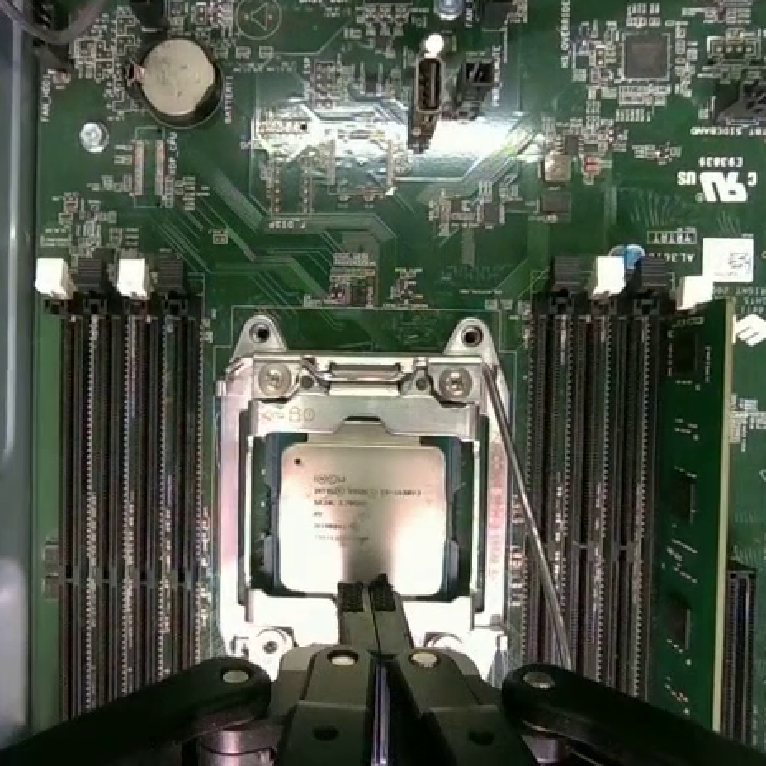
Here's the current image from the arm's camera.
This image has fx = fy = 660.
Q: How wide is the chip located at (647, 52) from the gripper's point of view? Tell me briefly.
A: The chip located at (647, 52): about 0.4 in.
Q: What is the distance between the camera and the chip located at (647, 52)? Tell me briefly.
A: Looks like 6.7 in.
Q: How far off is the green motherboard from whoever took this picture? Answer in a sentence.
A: It's roughly 6.8 in from the lens.
